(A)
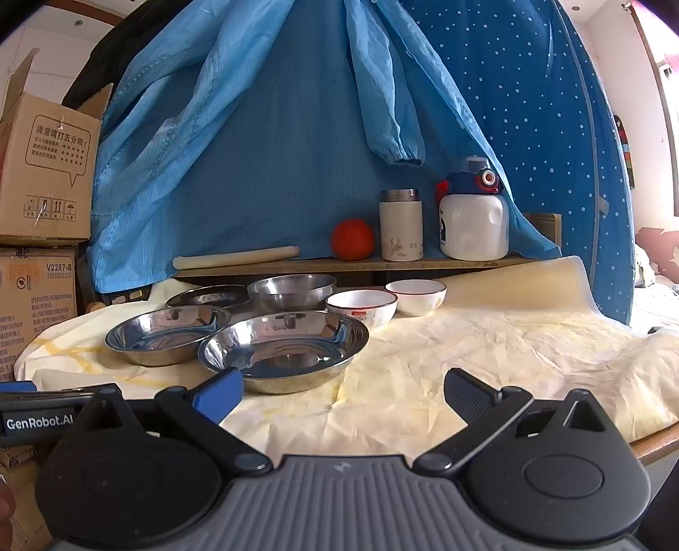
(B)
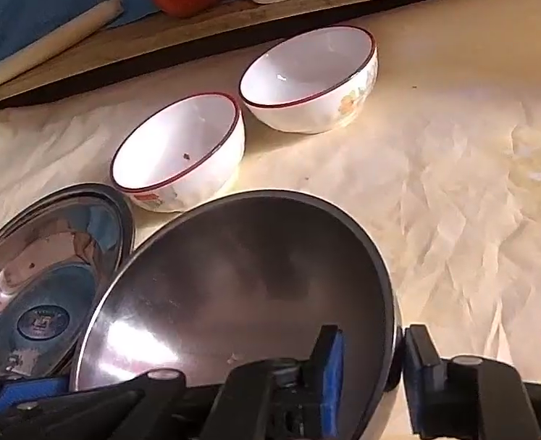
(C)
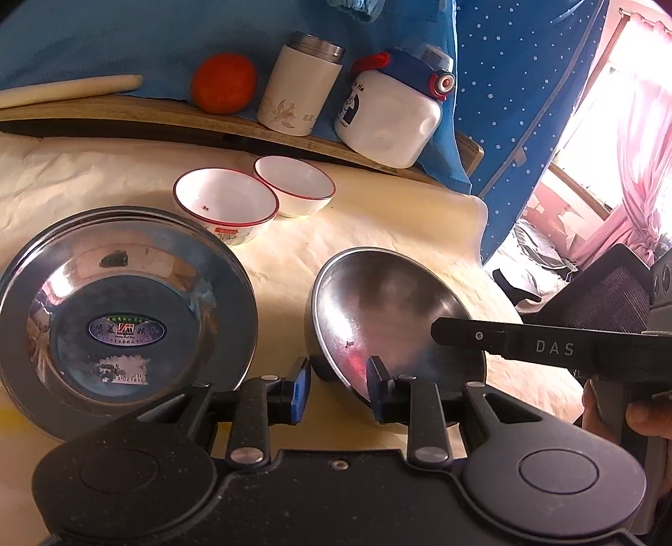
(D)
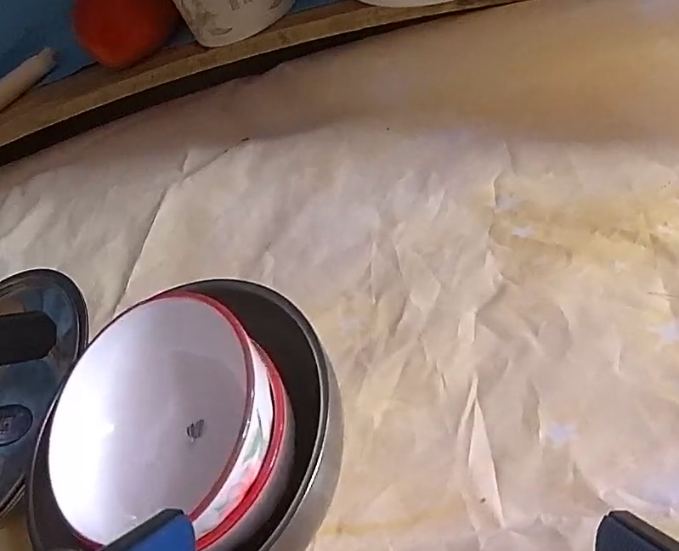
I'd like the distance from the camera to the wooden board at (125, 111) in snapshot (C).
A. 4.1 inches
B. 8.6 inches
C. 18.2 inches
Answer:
B. 8.6 inches
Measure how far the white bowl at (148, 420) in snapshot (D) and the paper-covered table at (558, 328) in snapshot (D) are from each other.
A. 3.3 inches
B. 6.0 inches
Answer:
B. 6.0 inches
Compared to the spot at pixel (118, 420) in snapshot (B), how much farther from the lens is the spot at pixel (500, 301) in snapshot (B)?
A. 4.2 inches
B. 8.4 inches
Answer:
A. 4.2 inches
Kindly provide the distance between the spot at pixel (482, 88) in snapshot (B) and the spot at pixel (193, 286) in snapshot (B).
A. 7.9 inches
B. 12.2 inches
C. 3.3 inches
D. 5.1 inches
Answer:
A. 7.9 inches
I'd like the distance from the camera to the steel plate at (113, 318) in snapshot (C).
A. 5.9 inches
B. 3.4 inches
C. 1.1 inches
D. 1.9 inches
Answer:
A. 5.9 inches
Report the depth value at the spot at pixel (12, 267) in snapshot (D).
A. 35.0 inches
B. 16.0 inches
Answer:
B. 16.0 inches
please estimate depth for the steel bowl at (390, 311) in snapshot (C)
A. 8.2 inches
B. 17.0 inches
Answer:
A. 8.2 inches
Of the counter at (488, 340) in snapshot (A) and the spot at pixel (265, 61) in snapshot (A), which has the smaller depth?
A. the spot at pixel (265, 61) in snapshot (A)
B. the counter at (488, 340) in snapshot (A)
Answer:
B. the counter at (488, 340) in snapshot (A)
